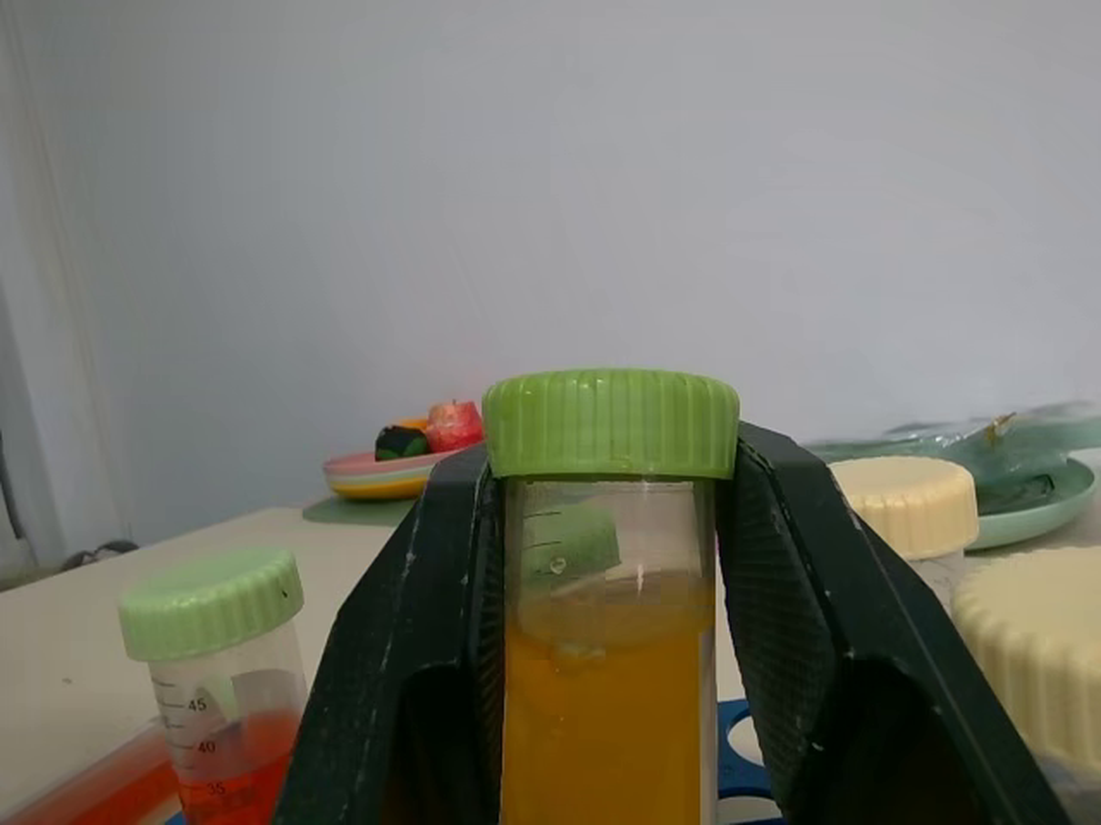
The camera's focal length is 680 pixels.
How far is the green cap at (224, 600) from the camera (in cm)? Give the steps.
Actual size: about 3.7 cm
Endpoints: (122, 626), (299, 582)
Size in the image = sqrt((299 - 122)^2 + (626 - 582)^2) = 182 px
Distance = focal length * actual size / size in the image = 680 * 3.7 / 182 = 13.8 cm
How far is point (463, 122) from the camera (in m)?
0.78
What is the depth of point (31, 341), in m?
1.13
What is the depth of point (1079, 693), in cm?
9.4
